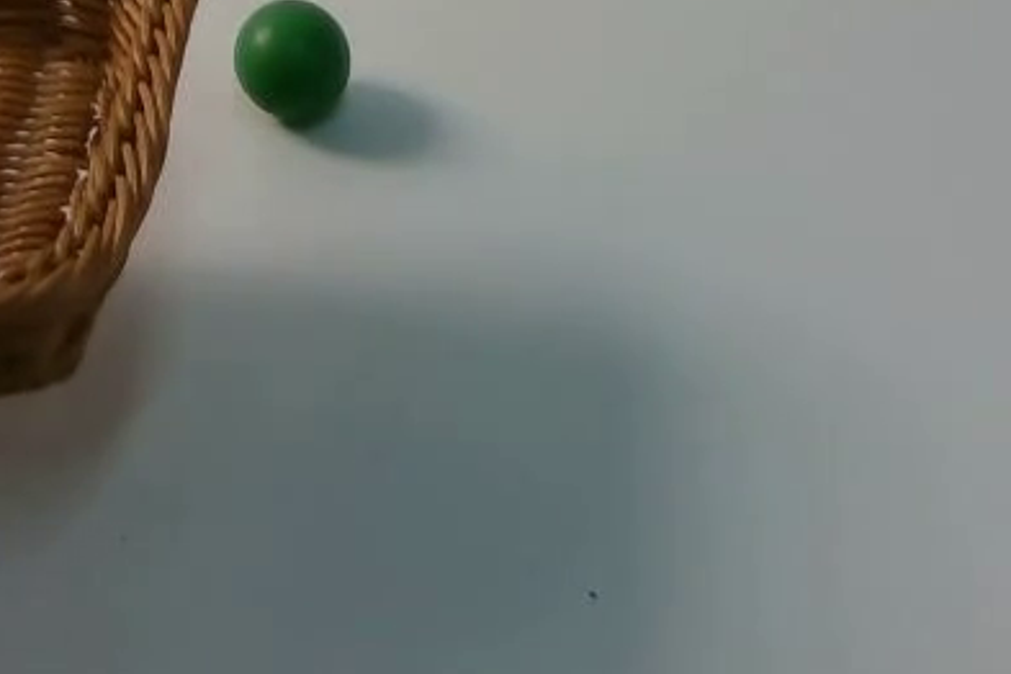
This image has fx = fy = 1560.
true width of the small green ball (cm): 4.3
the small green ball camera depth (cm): 56.8
